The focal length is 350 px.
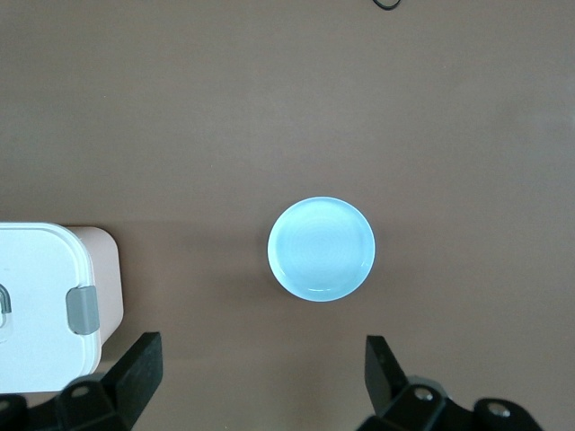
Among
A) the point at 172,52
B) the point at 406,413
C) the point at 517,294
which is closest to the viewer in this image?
the point at 406,413

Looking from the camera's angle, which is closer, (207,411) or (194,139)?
(194,139)

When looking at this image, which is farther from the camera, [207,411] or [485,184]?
[207,411]

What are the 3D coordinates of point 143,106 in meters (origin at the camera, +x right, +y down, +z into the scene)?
(-0.249, -0.189, 0.589)

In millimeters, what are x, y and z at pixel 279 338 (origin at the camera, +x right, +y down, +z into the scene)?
(-18, 226, 641)

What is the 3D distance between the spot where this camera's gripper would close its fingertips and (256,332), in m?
0.50

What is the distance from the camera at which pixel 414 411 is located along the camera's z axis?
0.10 meters

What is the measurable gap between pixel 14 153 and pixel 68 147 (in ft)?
0.31

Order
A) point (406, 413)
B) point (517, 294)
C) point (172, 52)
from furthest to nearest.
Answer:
point (517, 294) → point (172, 52) → point (406, 413)

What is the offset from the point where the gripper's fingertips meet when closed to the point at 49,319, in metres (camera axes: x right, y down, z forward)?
(-0.317, 0.080, 0.307)

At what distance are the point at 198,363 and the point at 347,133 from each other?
499 mm

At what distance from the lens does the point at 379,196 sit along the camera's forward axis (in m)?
0.61

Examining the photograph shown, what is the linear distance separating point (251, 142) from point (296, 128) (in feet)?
0.27

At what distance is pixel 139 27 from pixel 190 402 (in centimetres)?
67.7

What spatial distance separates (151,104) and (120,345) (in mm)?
440

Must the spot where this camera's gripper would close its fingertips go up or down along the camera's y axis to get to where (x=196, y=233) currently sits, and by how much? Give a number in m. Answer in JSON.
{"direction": "up", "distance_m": 0.030}

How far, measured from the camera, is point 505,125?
1.956 feet

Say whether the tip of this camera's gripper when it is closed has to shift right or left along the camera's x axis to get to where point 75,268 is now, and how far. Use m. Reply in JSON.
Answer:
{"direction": "left", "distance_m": 0.279}

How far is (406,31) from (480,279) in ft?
1.49

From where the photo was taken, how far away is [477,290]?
0.63 meters

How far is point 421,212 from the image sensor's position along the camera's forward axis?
0.61m

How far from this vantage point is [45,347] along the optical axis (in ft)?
1.56

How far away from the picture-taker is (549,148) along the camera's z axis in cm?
60.1

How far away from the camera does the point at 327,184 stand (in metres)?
0.61

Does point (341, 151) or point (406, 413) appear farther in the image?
point (341, 151)

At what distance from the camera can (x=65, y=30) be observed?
0.57 meters

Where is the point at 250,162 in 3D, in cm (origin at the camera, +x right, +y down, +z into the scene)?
(-6.8, -9.5, 60.2)
